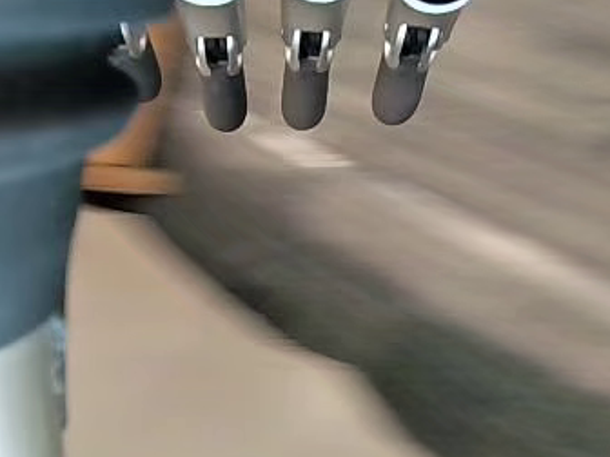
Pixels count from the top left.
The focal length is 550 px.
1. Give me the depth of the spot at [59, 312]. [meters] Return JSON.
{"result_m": 0.078}
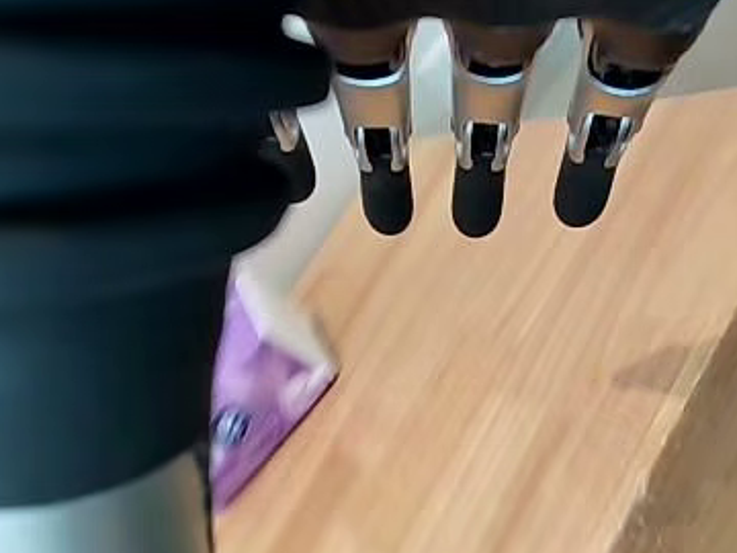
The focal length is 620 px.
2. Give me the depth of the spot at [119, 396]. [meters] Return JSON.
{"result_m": 0.065}
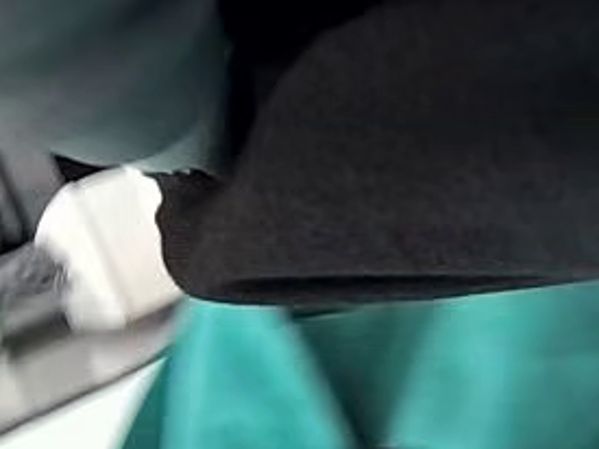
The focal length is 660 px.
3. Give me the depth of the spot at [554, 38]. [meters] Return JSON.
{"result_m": 0.089}
